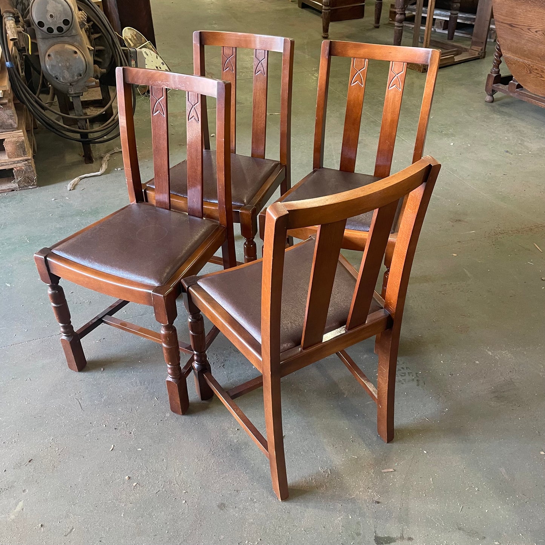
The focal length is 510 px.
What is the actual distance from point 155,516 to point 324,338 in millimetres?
679

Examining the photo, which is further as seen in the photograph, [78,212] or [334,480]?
[78,212]

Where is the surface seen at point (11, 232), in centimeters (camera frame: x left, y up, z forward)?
(131, 20, 257)

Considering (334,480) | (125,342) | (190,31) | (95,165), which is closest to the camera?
(334,480)

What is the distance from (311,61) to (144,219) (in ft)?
12.4

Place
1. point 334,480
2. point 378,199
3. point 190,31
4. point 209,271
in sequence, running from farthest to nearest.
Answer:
point 190,31, point 209,271, point 334,480, point 378,199

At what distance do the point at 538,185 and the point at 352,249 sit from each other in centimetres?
174

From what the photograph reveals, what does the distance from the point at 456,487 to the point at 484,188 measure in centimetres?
192

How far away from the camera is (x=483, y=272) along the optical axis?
228 cm

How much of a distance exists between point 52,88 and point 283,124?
2196mm

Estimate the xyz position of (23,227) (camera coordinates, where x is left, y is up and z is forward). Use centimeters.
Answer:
(127, 23, 260)

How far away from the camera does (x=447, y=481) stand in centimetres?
148

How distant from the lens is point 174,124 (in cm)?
363

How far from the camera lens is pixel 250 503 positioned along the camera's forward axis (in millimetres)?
1425

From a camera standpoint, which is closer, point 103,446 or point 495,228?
point 103,446

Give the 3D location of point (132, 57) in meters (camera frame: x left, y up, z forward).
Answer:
(0.96, 1.48, 3.52)

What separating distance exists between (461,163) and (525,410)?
6.21 feet

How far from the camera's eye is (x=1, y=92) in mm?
2611

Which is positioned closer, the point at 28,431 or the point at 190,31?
the point at 28,431

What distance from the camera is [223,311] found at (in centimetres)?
135

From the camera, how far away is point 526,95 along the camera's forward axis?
3727 millimetres

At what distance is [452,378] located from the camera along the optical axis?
1795 millimetres

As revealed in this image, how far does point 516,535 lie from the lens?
1.34 metres
